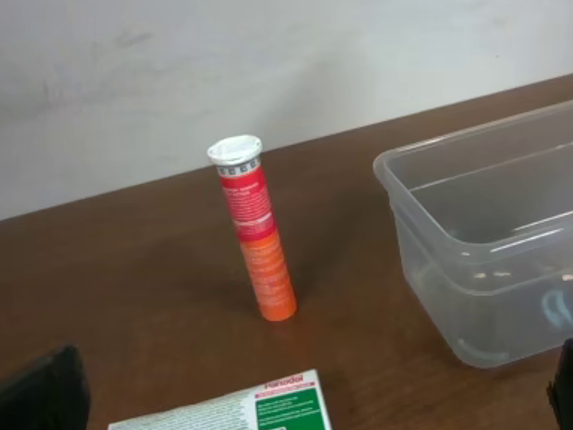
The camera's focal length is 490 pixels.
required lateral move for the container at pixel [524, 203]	Right.
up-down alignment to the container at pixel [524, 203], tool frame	10.1 cm down.
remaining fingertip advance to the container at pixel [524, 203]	27.0 cm.
